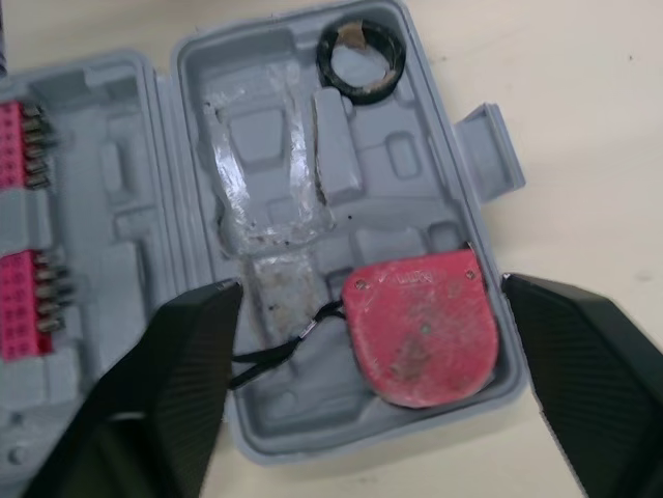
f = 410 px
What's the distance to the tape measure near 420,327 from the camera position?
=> 0.162 meters.
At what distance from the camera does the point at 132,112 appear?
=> 0.202 meters.
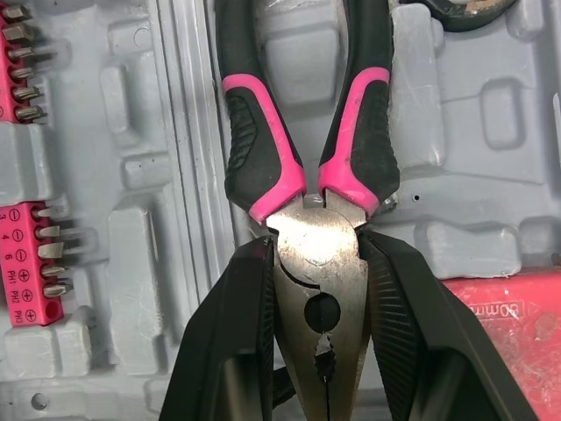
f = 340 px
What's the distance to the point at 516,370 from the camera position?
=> 0.107 meters.
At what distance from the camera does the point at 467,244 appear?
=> 0.112 meters.
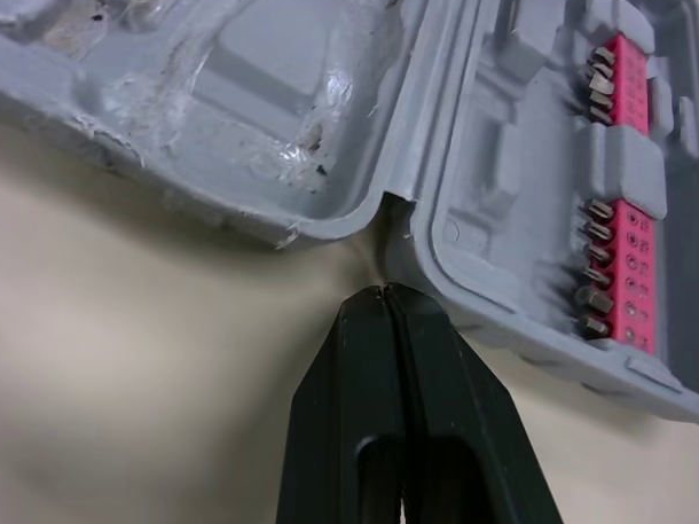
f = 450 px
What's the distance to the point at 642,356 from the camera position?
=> 0.121 meters.
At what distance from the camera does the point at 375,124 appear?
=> 0.109 meters.
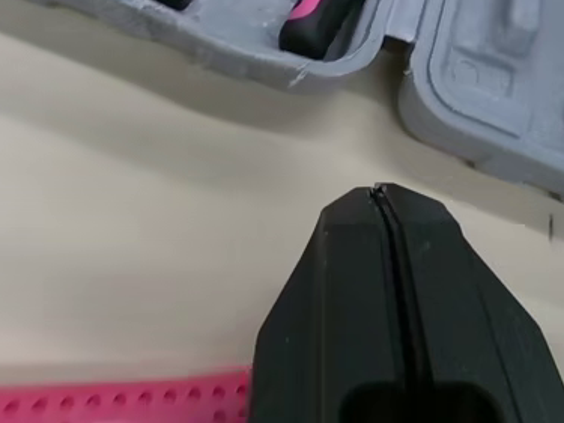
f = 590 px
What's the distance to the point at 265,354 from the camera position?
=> 0.066 meters.
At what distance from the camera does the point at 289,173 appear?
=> 0.152 meters.
